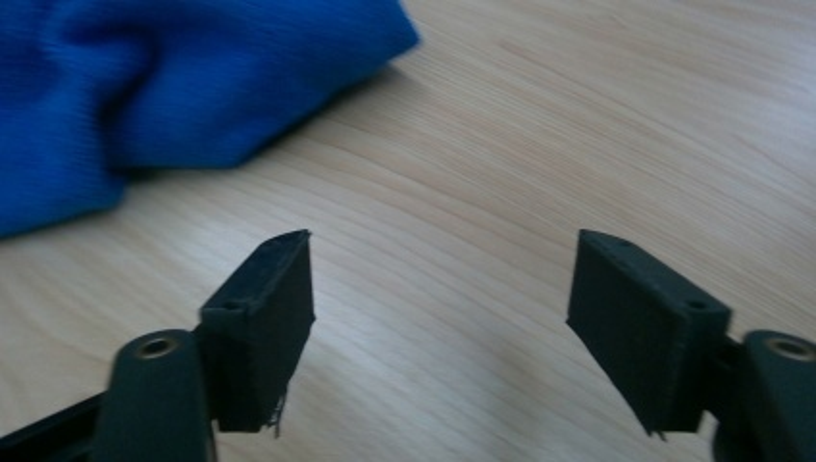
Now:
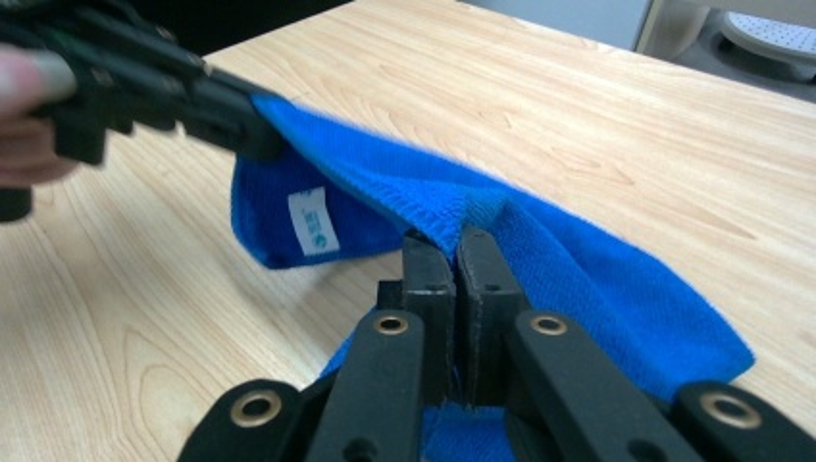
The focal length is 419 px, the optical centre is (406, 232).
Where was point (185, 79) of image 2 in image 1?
moved
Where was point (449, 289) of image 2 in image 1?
on the gripper
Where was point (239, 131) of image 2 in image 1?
moved
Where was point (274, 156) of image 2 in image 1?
out of view
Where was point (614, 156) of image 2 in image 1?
out of view
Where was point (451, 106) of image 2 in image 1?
out of view
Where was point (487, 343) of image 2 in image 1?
on the gripper
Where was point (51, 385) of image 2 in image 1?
out of view
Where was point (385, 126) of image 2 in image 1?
out of view
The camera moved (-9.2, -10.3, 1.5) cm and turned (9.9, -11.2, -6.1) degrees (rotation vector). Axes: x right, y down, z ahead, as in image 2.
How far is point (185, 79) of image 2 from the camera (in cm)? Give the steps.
Same point in image 1: it moved, so can't triangulate
Estimated depth ≈ 18.4 cm
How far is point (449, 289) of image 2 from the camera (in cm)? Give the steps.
Same point in image 1: it moves with the camera, so can't triangulate
Estimated depth ≈ 8.0 cm
